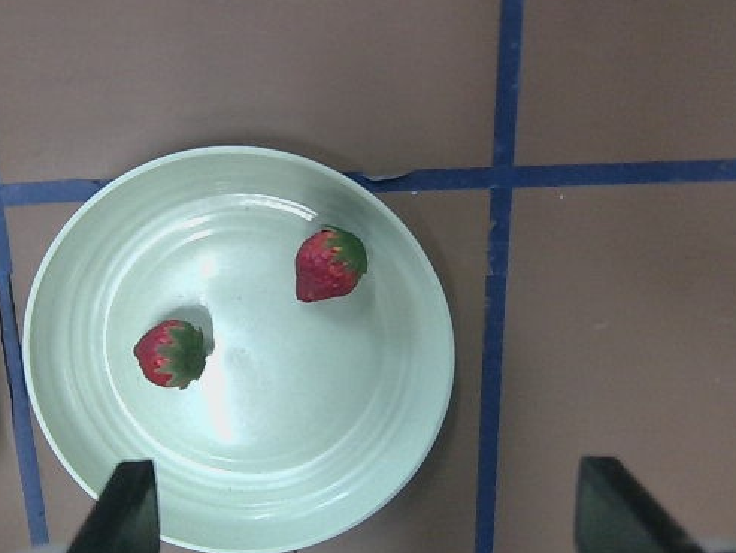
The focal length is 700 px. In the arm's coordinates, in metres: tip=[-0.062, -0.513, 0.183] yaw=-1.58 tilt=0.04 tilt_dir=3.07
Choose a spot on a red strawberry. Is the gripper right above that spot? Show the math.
Red strawberry: at (330, 257)
Where the gripper would land: (348, 296)
Error right in the picture ≈ -0.008 m
Error up in the picture ≈ 0.023 m
Picture right, in the arm's axes = (cos(yaw), sin(yaw)) = (cos(-1.58), sin(-1.58)) = (-0.009, -1.000)
Picture up, in the arm's axes = (-sin(yaw), cos(yaw)) = (1.000, -0.009)
Move = error right × picture right + error up × picture up = -0.008 × (-0.009, -1.000) + 0.023 × (1.000, -0.009) = (0.023, 0.008) m
New position = tip + move = (-0.062, -0.513) + (0.023, 0.008) = (-0.039, -0.505) m
Distance to move = √(0.023² + 0.008²) = 0.024 m
Lined up (within 0.02 m)? 0.024 ≥ 0.02, so no
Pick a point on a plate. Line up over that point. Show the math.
Plate: at (311, 417)
Where the gripper would land: (348, 296)
Error right in the picture ≈ -0.019 m
Error up in the picture ≈ -0.062 m
Picture right, in the arm's axes = (cos(yaw), sin(yaw)) = (cos(-1.58), sin(-1.58)) = (-0.009, -1.000)
Picture up, in the arm's axes = (-sin(yaw), cos(yaw)) = (1.000, -0.009)
Move = error right × picture right + error up × picture up = -0.019 × (-0.009, -1.000) + (-0.062) × (1.000, -0.009) = (-0.062, 0.020) m
New position = tip + move = (-0.062, -0.513) + (-0.062, 0.020) = (-0.124, -0.493) m
Distance to move = √((-0.062)² + 0.020²) = 0.065 m
Already lined up (within 0.02 m)? 0.065 ≥ 0.02, so no
